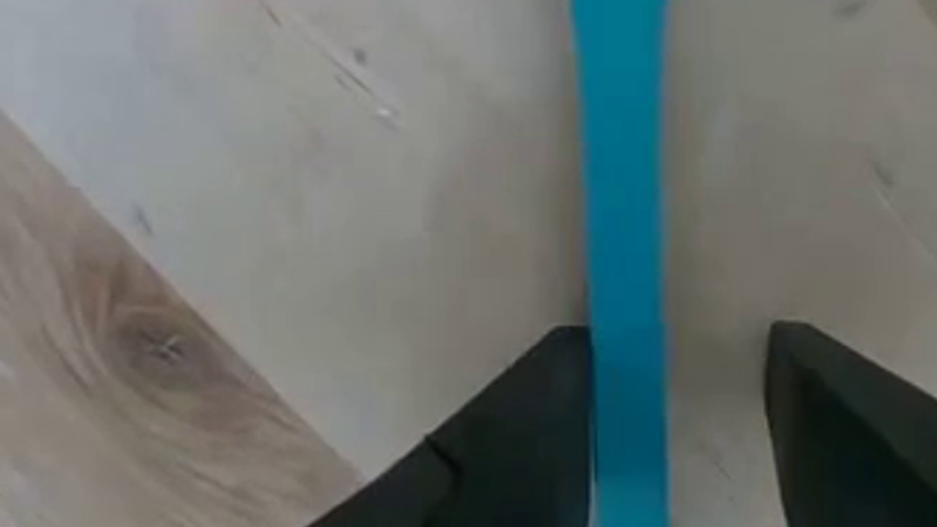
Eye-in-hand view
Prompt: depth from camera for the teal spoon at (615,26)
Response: 4.0 inches

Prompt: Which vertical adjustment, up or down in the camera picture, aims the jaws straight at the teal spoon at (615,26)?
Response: up

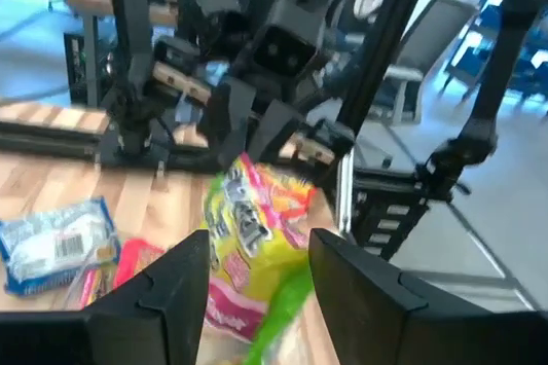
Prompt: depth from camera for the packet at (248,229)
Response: 5.4 inches

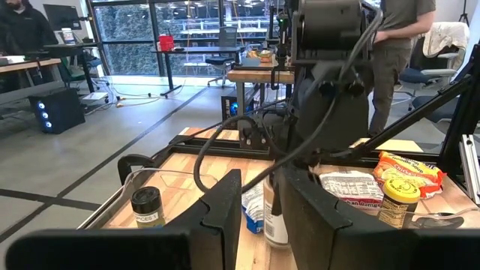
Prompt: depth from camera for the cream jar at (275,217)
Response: 14.2 inches

